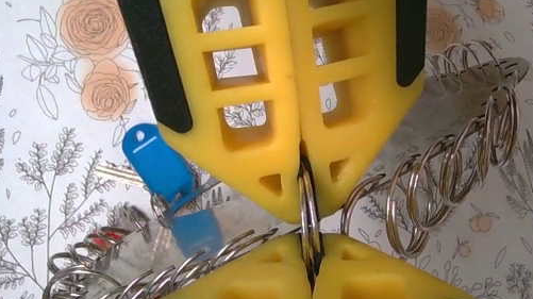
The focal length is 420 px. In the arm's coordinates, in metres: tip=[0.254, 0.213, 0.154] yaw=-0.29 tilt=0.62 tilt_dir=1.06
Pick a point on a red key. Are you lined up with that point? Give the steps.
Red key: pixel (106, 236)
Where the gripper would land if lowered vertically: (268, 205)
Offset right in the image ≈ -0.084 m
Offset up in the image ≈ -0.013 m
Image right, in the arm's axes = (cos(yaw), sin(yaw)) = (cos(-0.29), sin(-0.29)) = (0.958, -0.286)
Image up, in the arm's axes = (-sin(yaw), cos(yaw)) = (0.286, 0.958)
Move = offset right * image right + offset up * image up = -0.084 * (0.958, -0.286) + (-0.013) * (0.286, 0.958) = (-0.084, 0.012) m
Goal = tip + move = (0.254, 0.213) + (-0.084, 0.012) = (0.170, 0.225) m
Distance to move = sqrt((-0.084)^2 + 0.012^2) = 0.085 m
Lined up (within 0.02 m)? 0.085 >= 0.02, so no
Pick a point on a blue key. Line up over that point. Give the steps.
Blue key: pixel (159, 163)
Where the gripper would land if lowered vertically: (268, 205)
Offset right in the image ≈ -0.058 m
Offset up in the image ≈ 0.023 m
Image right, in the arm's axes = (cos(yaw), sin(yaw)) = (cos(-0.29), sin(-0.29)) = (0.958, -0.286)
Image up, in the arm's axes = (-sin(yaw), cos(yaw)) = (0.286, 0.958)
Move = offset right * image right + offset up * image up = -0.058 * (0.958, -0.286) + 0.023 * (0.286, 0.958) = (-0.049, 0.039) m
Goal = tip + move = (0.254, 0.213) + (-0.049, 0.039) = (0.205, 0.252) m
Distance to move = sqrt((-0.049)^2 + 0.039^2) = 0.063 m
Lined up already (within 0.02 m)? 0.063 >= 0.02, so no
